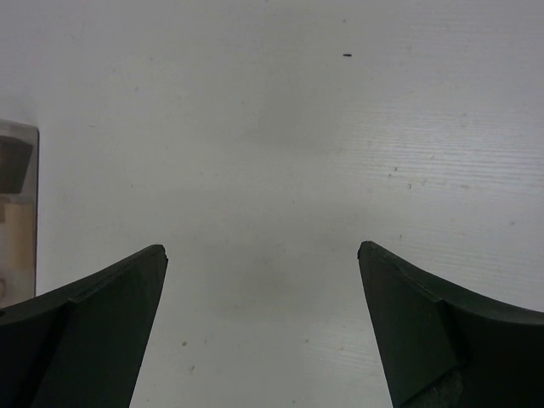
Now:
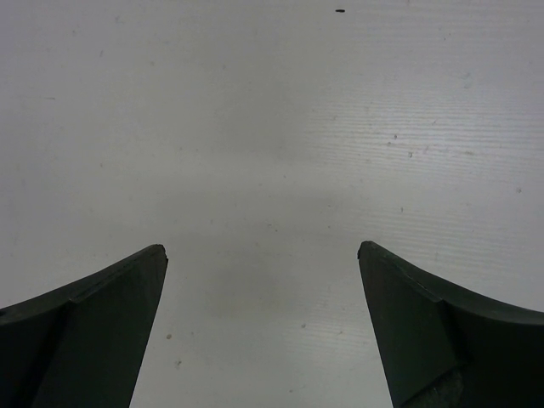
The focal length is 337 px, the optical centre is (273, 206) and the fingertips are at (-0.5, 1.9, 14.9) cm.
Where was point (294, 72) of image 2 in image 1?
[304, 108]
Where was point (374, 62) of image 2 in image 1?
[377, 101]
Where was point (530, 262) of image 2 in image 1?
[524, 291]
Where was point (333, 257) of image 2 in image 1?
[337, 276]
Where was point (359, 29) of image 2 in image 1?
[363, 71]
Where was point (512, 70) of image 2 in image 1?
[505, 112]
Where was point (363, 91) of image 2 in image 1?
[366, 127]
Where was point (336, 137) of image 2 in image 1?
[340, 168]
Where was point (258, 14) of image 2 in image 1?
[274, 57]
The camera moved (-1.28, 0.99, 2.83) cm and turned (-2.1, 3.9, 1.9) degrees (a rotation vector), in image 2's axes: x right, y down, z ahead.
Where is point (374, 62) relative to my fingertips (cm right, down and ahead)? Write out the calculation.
In image 1: (377, 101)
Lens distortion: small
With the camera's turn undone = (377, 101) rotated by (2.1, -3.9, -1.9) degrees = (350, 86)
Disparity in x = 350 - 374 = -24 px
Pixels from centre = 350 - 273 = 77 px
Depth = (focal length × move right - pixels from centre × move ahead) / disparity = (337 × (-1.28) - 77 × 2.83) / (-24) = (-431.36 - 217.91) / (-24) = -649.27 / (-24) = 27.1 cm
Right of the camera = (x - centre x) × depth / focal length = (374 - 273) × 27.1 / 337 = 8.1 cm
Down from the camera = (y - centre y) × depth / focal length = (62 - 206) × 27.1 / 337 = -11.6 cm
From the fingertips = (right, down, depth) - fingertips = (8.1, -11.6, 27.1) - (-0.5, 1.9, 14.9) = (8.6, -13.5, 12.2) cm
Would closing now pinch that exact spot? no
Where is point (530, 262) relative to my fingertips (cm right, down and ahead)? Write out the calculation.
In image 1: (524, 291)
Lens distortion: small
With the camera's turn undone = (524, 291) rotated by (2.1, -3.9, -1.9) degrees = (491, 267)
Disparity in x = 491 - 530 = -39 px
Pixels from centre = 491 - 273 = 218 px
Depth = (focal length × move right - pixels from centre × move ahead) / disparity = (337 × (-1.28) - 218 × 2.83) / (-39) = (-431.36 - 616.94) / (-39) = -1048.3 / (-39) = 26.9 cm
Right of the camera ≈ 20.8 cm
Down from the camera ≈ 4.5 cm
From the fingertips = (right, down, depth) - fingertips = (20.8, 4.5, 26.9) - (-0.5, 1.9, 14.9) = (21.3, 2.6, 12.0) cm
Would closing now pinch that exact spot? no
